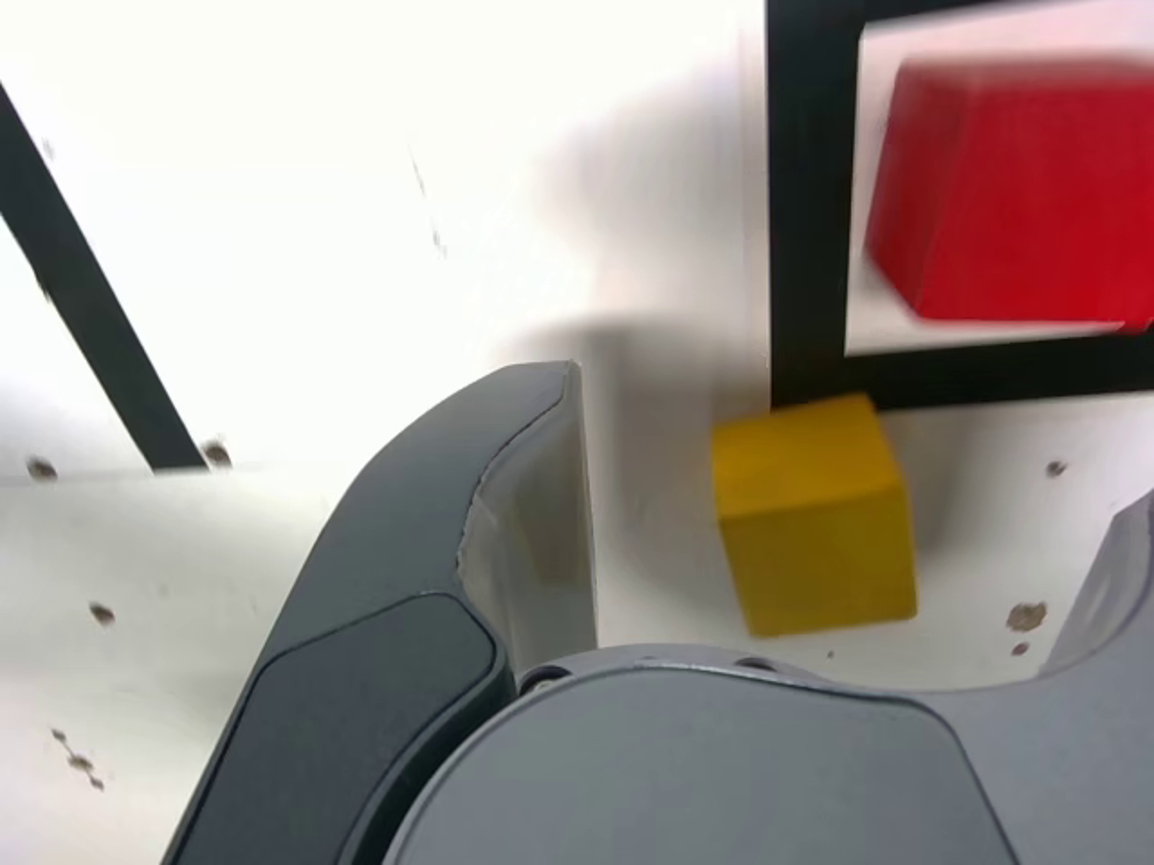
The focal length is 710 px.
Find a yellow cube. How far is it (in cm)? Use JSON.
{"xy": [812, 514], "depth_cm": 15.3}
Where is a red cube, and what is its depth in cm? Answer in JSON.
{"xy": [1019, 190], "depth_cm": 11.4}
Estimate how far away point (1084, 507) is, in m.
0.19
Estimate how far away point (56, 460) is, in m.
0.22
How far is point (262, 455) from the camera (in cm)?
21.2
